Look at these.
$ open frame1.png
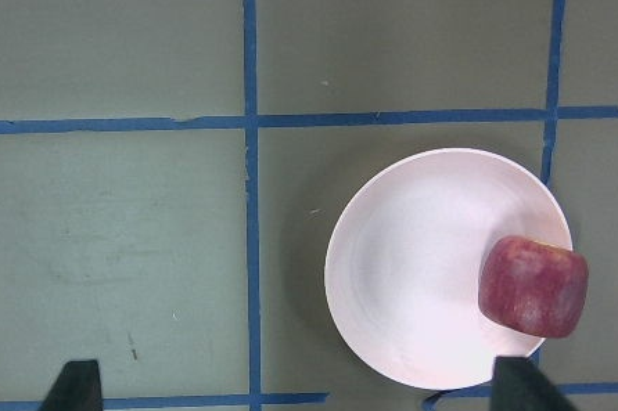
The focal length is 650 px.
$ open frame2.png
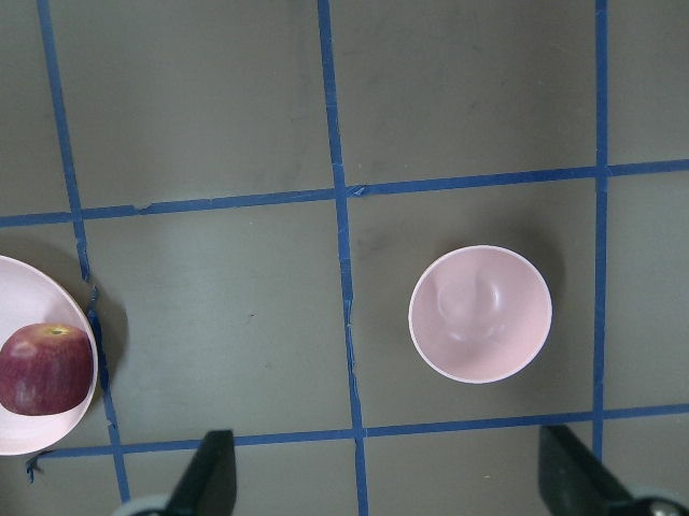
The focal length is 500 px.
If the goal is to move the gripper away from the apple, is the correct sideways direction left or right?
right

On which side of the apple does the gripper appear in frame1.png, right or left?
left

